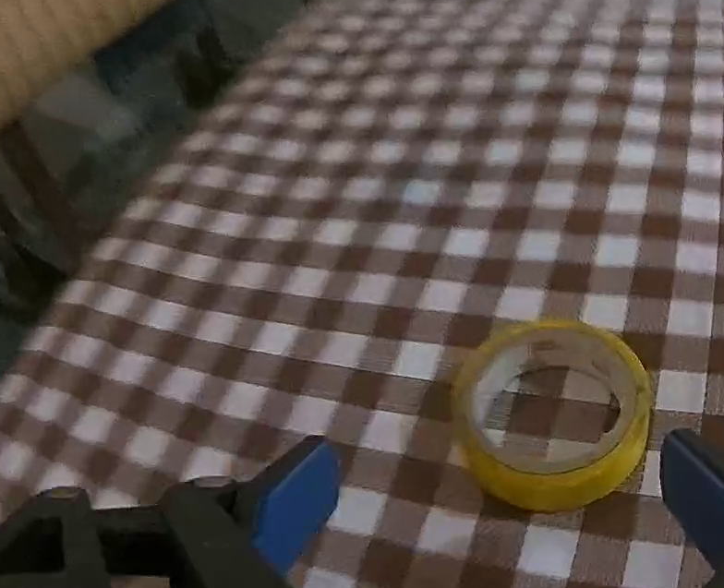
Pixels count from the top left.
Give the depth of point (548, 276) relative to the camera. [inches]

9.1

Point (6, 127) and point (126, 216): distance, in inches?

18.6

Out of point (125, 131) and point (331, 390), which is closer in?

point (331, 390)

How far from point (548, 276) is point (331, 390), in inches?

3.3

